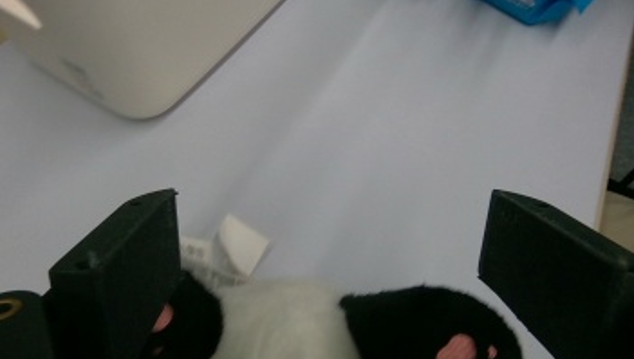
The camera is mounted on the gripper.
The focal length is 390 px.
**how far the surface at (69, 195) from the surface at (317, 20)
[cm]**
I get 25.6 centimetres.

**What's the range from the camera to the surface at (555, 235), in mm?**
Around 79 millimetres.

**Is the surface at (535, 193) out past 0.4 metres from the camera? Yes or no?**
no

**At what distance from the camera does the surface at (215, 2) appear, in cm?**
Its depth is about 28.6 centimetres.

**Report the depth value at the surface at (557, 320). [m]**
The surface at (557, 320) sits about 0.079 metres away.

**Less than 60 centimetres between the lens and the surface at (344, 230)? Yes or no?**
yes

